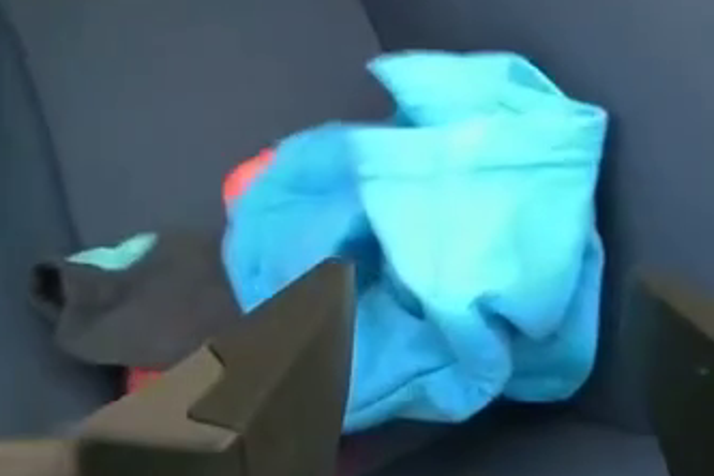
* **gripper-frame offset to the black garment at (138, 316):** Left: 15.1cm; down: 12.4cm; forward: 19.1cm.
